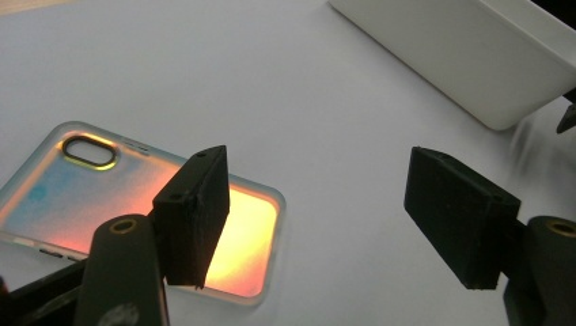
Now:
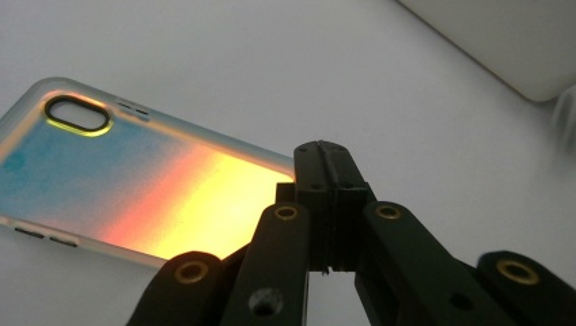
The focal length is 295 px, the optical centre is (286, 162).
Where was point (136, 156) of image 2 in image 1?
[138, 187]
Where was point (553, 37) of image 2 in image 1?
[503, 75]
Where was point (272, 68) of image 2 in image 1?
[256, 106]
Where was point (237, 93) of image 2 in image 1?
[225, 129]
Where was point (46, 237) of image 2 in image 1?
[65, 256]
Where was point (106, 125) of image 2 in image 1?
[113, 160]
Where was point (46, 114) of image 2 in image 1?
[63, 152]
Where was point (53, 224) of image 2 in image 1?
[69, 246]
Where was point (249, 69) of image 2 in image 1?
[236, 108]
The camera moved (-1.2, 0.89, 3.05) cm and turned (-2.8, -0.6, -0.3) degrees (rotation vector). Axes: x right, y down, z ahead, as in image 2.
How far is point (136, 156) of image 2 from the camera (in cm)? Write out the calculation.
Match in image 1: (138, 187)
Lens distortion: small
Corrected for the turn = (138, 187) rotated by (2.8, 0.6, 0.3) degrees = (142, 172)
Shift in y = 172 - 156 = 16 px
Pixels from centre = 172 - 162 = 10 px
Depth = (focal length * move down - pixels from centre * move ahead) / shift = (295 * 0.89 - 10 * 3.05) / 16 = (262.55 - 30.5) / 16 = 232.05 / 16 = 14.5 cm
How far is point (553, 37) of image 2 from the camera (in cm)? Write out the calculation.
Match in image 1: (503, 75)
Lens distortion: small
Corrected for the turn = (503, 75) rotated by (2.8, 0.6, 0.3) degrees = (512, 60)
Shift in x = 512 - 553 = -41 px
Pixels from centre = 512 - 286 = 226 px
Depth = (focal length * move right - pixels from centre * move ahead) / shift = (295 * (-1.2) - 226 * 3.05) / (-41) = (-354 - 689.3) / (-41) = -1043.3 / (-41) = 25.4 cm
